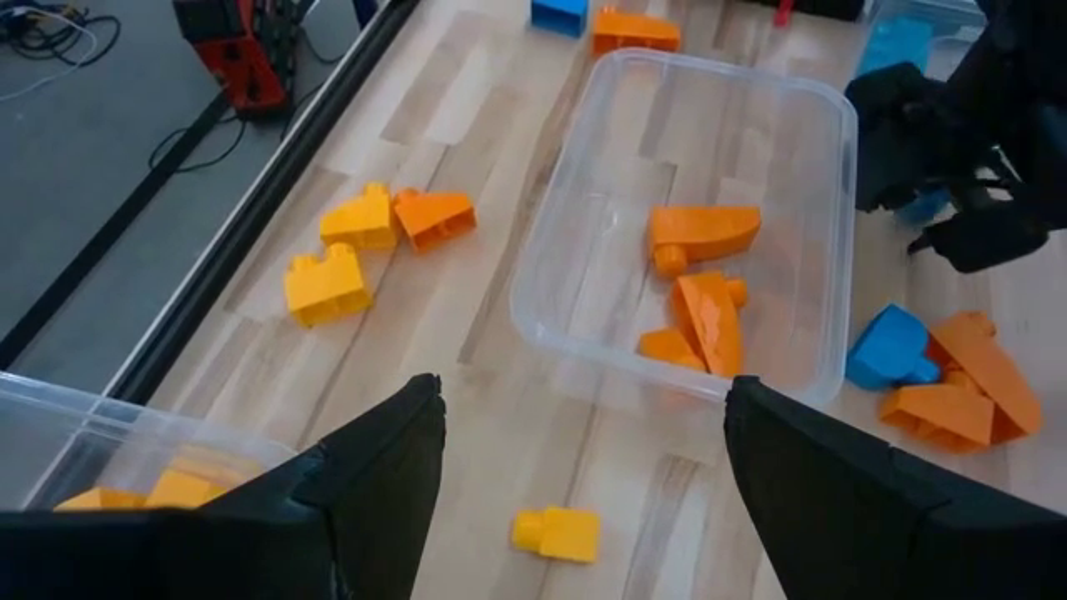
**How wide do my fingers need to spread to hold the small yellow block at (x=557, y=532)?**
About 3.3 centimetres.

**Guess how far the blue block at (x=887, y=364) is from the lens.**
41.0 centimetres.

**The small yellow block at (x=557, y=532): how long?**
around 5.8 centimetres

